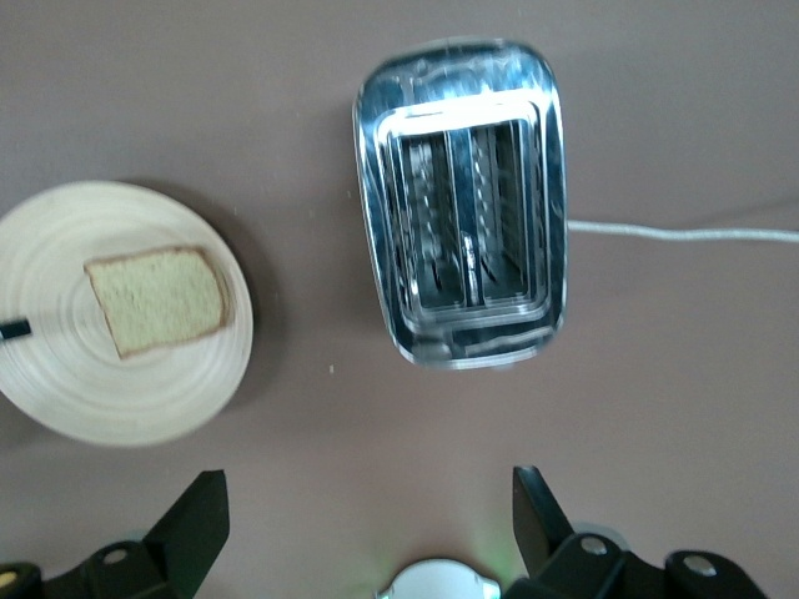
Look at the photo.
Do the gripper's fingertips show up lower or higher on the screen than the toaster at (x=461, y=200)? Lower.
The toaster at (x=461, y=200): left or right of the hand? Right.
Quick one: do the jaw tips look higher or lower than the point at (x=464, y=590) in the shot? Higher.
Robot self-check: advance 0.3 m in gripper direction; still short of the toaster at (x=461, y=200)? No.
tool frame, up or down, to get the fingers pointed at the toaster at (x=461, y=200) Up.
